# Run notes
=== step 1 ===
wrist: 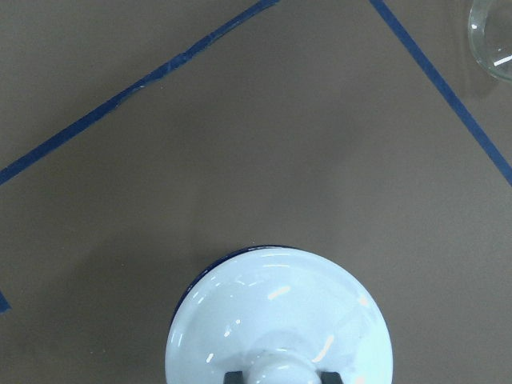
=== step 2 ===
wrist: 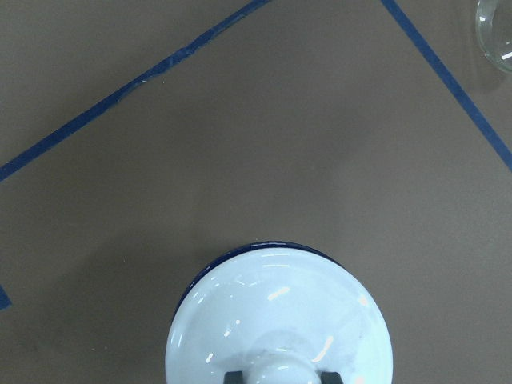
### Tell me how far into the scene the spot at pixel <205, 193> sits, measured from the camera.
29.9 cm

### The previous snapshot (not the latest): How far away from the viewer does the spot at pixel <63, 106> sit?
30.5 cm

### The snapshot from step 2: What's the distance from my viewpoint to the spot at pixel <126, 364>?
28.7 cm

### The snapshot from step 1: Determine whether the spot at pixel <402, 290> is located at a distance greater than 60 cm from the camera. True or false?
false

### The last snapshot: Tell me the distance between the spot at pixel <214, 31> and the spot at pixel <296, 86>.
8.2 cm

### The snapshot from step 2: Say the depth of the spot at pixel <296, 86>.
30.6 cm

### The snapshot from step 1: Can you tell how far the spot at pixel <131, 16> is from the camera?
31.4 cm

